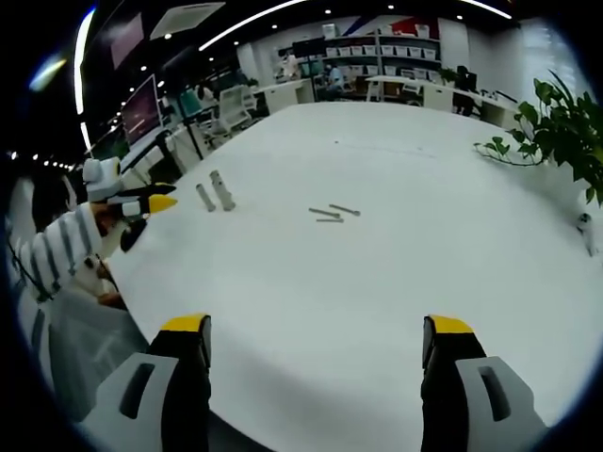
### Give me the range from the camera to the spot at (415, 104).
It's roughly 3222 mm from the lens.

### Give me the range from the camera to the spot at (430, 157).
It's roughly 382 mm from the lens.

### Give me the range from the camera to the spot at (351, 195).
It's roughly 327 mm from the lens.

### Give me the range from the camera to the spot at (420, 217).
It's roughly 268 mm from the lens.

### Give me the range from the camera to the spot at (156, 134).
It's roughly 500 mm from the lens.

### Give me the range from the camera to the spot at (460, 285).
It's roughly 182 mm from the lens.

